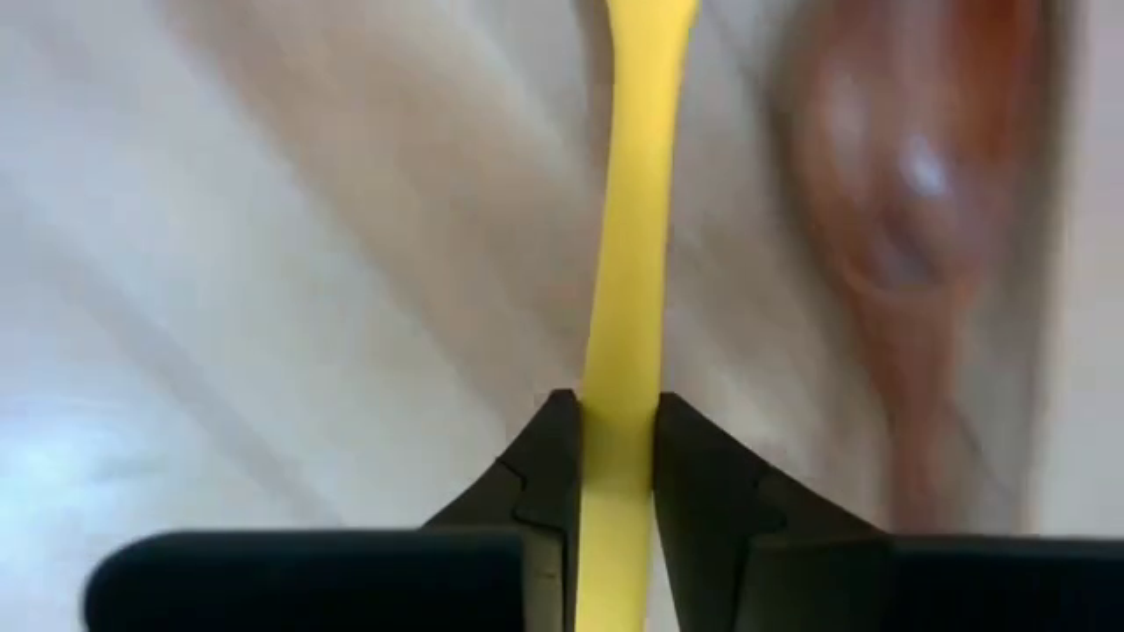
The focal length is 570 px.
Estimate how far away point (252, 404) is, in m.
0.117
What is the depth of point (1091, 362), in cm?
12.4
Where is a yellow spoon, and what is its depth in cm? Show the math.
Location: (629, 406)
Edges: (592, 312), (660, 317)
Span in pixels = sqrt((660 - 592)**2 + (317 - 312)**2) = 68 px
Actual span ~ 1.1 cm
Distance from the camera = focal length * actual span / span in pixels = 570 * 1.1 / 68 = 9.2 cm
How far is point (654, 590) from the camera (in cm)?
13.3
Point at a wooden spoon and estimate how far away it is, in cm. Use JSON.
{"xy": [919, 71], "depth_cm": 9.1}
